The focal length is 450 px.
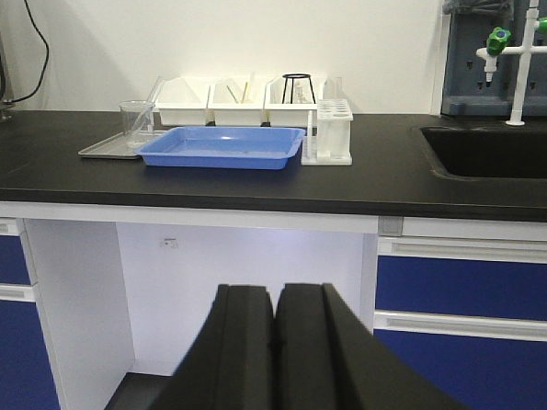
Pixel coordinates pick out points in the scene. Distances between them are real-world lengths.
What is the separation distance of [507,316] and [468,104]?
66.5 cm

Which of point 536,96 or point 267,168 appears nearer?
point 267,168

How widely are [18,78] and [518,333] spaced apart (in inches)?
62.86

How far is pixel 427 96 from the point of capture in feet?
4.400

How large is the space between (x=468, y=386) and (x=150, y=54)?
124.1 cm

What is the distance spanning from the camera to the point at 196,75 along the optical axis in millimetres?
1428

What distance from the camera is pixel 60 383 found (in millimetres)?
1021

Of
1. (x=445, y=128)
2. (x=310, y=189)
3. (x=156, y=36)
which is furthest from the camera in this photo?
(x=156, y=36)

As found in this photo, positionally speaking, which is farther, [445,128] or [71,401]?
[445,128]

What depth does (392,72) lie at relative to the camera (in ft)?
4.372

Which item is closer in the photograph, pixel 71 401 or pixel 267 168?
pixel 267 168

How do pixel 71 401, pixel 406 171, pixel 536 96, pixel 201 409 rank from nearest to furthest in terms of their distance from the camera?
1. pixel 201 409
2. pixel 406 171
3. pixel 71 401
4. pixel 536 96

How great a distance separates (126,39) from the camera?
55.91 inches

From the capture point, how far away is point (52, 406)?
1.027 metres

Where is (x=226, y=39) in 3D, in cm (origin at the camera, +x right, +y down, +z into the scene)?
(-14.3, -50.2, 137.4)

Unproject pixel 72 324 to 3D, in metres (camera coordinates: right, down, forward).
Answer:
(-0.461, 0.273, 1.051)

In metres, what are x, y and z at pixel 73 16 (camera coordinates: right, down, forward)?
(-0.628, -0.593, 1.420)

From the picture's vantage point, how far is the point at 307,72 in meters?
1.371

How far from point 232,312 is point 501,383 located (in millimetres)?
873

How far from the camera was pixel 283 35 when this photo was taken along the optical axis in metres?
1.343

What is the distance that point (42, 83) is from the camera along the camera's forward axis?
59.76 inches

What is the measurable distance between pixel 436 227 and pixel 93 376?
0.927 metres

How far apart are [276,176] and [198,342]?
0.742 meters
